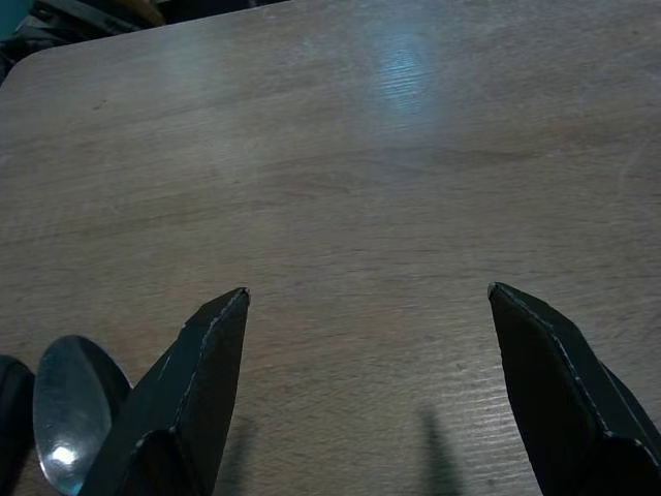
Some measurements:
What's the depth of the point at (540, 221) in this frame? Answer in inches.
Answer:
7.8 in or so.
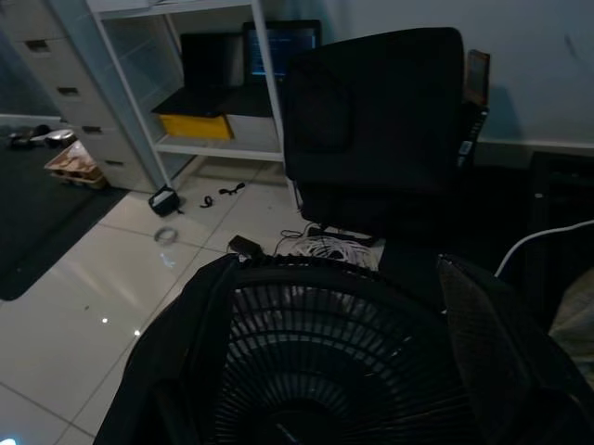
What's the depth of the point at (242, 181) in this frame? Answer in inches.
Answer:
55.6 in or so.
